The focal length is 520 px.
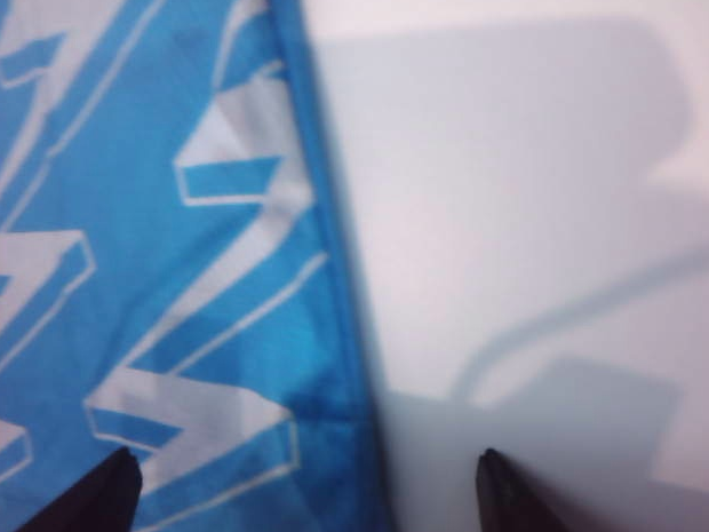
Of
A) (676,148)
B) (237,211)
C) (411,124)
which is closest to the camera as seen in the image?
(676,148)

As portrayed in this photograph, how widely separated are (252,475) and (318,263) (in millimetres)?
60

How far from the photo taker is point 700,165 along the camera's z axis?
8.2 cm

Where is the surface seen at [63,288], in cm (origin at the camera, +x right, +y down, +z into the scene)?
(-9.6, 0.8, 17.3)

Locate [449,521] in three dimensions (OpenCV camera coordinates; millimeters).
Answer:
(21, 55, 113)

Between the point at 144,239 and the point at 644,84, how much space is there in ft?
0.42

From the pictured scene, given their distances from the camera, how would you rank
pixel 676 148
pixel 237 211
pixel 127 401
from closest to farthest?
pixel 676 148
pixel 237 211
pixel 127 401

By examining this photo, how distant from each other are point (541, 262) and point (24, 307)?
6.97 inches

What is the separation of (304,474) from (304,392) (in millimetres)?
20

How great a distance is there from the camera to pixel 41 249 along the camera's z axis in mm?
176

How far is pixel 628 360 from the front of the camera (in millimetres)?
91

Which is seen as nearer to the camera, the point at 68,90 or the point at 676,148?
the point at 676,148

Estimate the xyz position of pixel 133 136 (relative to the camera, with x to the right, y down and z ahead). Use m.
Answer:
(-0.062, -0.036, 0.146)

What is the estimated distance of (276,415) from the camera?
5.09 inches

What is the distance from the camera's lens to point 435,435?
11.2cm

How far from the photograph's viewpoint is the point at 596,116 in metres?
0.09

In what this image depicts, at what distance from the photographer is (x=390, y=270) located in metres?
0.11

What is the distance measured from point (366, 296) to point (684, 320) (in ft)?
0.20

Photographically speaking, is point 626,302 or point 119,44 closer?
point 626,302

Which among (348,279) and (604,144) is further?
(348,279)

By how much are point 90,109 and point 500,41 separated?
11.9cm

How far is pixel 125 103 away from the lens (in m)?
0.15

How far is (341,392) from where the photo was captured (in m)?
0.12
